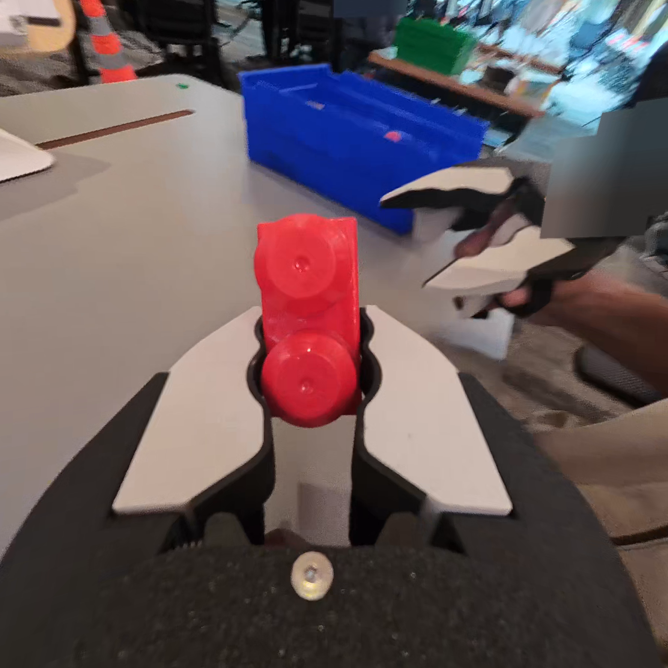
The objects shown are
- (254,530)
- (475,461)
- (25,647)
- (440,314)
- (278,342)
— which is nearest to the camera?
(25,647)

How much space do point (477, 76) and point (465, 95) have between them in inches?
6.41

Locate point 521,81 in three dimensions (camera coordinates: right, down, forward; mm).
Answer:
(727, -985, 1397)

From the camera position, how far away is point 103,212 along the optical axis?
1.151 feet

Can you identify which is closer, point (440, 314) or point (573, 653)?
point (573, 653)

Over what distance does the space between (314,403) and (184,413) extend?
0.033 meters

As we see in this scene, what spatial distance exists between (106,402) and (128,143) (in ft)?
1.365

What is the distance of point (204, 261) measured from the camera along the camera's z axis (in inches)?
13.14

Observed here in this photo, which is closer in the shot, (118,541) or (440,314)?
(118,541)

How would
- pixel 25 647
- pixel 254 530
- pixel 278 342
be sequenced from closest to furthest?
pixel 25 647
pixel 278 342
pixel 254 530

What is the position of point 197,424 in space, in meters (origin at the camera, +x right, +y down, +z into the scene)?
(-0.031, 0.021, 0.076)

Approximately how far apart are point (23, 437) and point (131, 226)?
23.1cm

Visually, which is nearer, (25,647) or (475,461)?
(25,647)

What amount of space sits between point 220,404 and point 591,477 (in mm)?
299

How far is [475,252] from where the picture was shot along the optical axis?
27.7 centimetres

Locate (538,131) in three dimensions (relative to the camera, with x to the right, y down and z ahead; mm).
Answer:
(2343, -2330, 4131)

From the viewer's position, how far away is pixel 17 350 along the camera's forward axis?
0.749 feet

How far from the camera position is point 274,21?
303.6cm

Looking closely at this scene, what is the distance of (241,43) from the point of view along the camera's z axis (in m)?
4.018

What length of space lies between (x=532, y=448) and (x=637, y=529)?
0.227m

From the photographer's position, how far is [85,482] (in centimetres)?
6.3

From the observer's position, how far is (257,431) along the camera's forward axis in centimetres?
7.5

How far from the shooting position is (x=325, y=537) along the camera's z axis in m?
0.197
